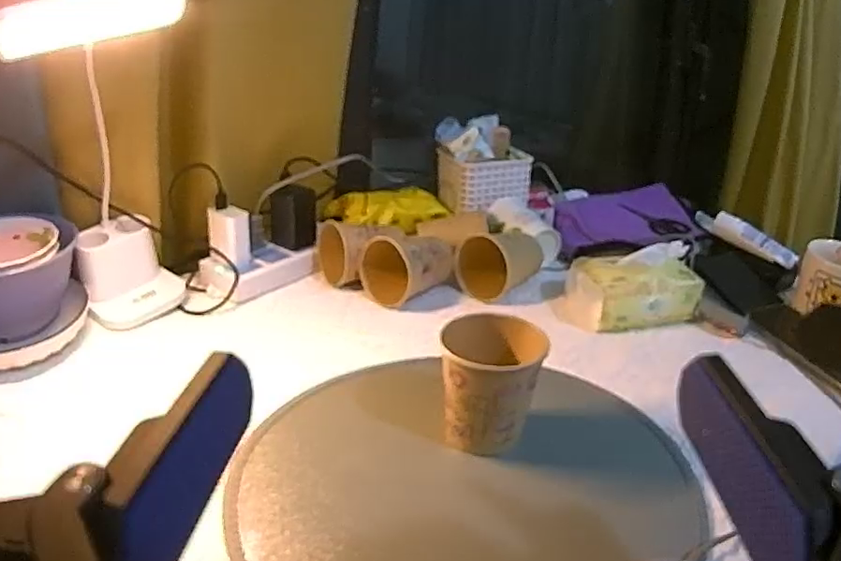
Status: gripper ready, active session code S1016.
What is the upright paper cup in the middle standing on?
It is standing on a round grey mat.

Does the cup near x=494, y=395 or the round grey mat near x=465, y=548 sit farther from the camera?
The cup.

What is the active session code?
The active session code is S1016.

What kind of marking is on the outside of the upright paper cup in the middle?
Faint reddish printed designs

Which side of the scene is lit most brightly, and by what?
The left side is brightest, lit by a glowing lamp at the top left.

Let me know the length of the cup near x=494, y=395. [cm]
10.2 centimeters.

